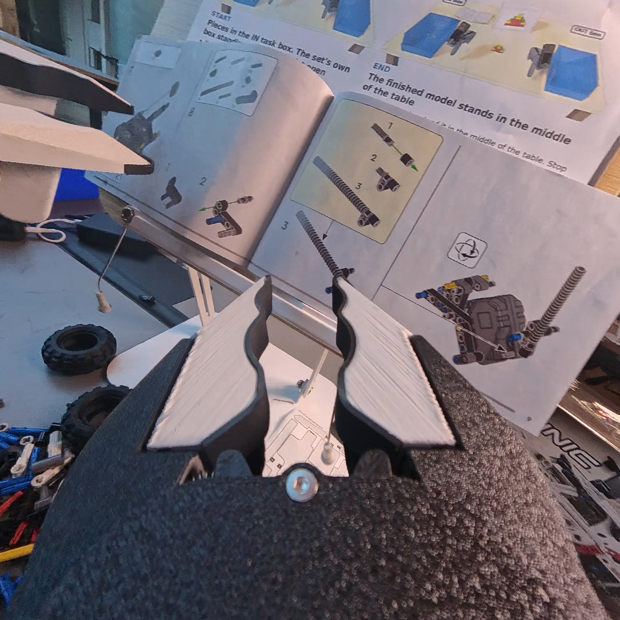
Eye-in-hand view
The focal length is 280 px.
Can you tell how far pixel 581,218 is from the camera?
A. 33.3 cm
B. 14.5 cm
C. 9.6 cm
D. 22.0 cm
B
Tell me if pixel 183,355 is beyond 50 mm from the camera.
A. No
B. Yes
B
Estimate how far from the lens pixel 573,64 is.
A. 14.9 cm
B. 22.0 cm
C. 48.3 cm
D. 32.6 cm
A
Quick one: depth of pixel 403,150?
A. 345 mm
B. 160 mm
B
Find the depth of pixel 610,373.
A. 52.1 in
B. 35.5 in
A
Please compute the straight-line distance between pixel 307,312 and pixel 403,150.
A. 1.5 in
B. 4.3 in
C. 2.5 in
B
